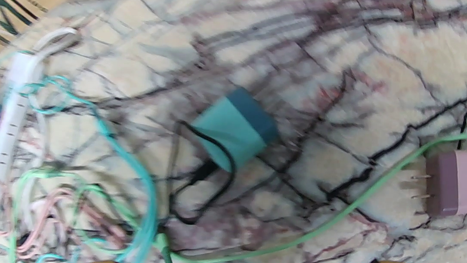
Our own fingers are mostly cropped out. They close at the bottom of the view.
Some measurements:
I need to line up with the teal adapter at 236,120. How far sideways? Looks like 0.4 inches left.
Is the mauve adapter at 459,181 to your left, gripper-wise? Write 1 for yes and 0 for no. 0
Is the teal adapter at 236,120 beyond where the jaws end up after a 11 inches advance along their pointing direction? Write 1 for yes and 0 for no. 0
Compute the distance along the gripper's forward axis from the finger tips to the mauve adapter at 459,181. Approximately 1.8 inches.
